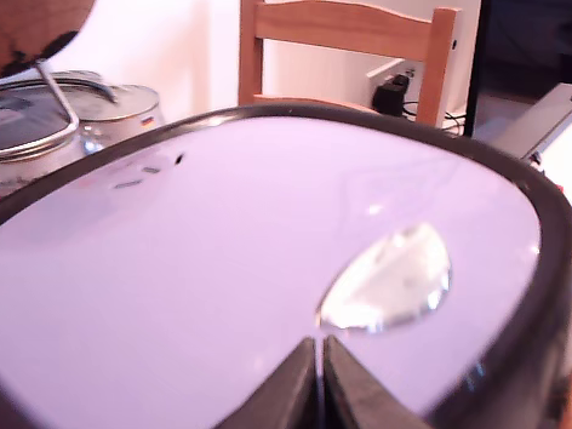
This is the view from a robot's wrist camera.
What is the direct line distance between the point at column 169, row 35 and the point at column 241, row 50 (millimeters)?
Approximately 111 mm
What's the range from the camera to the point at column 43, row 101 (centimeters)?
Approximately 54.1 cm
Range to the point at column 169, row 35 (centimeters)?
Approximately 82.3 cm
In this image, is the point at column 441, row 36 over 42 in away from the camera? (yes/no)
No
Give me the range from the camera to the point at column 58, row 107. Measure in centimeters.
Approximately 52.5 cm
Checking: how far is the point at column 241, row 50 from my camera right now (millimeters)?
Approximately 862 mm
